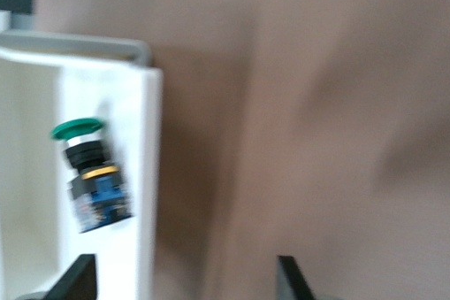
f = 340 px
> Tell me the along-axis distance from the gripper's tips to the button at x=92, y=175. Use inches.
The forward offset of the button at x=92, y=175 from the gripper's fingertips along the gripper's pointing direction is 3.6 in.
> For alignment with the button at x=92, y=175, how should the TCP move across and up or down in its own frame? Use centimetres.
Aligning the claw with the button at x=92, y=175 in gripper coordinates takes 7.5 cm left and 3.4 cm up.
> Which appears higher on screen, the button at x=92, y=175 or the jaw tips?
The button at x=92, y=175 is higher in the frame.
